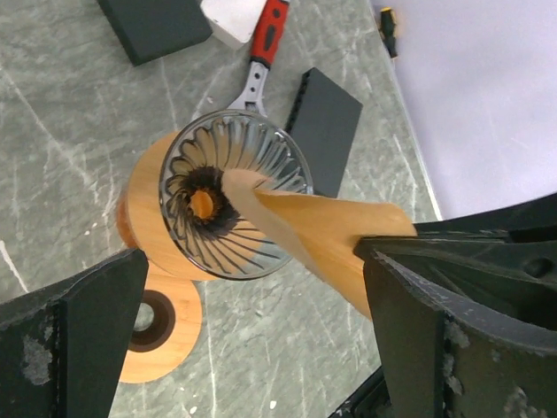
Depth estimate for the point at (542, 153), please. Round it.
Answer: Approx. 58 centimeters
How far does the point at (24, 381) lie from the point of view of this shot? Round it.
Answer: Approx. 7 centimeters
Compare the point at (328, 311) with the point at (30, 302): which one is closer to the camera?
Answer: The point at (30, 302)
